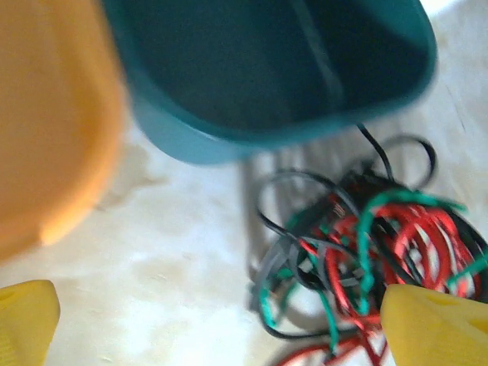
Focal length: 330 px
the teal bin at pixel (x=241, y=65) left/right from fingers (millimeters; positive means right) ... 14
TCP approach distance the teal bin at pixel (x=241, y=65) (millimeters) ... 144
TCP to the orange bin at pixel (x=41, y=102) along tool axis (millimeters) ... 89
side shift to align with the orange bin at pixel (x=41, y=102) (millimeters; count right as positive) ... -87
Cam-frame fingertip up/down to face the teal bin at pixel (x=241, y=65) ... up
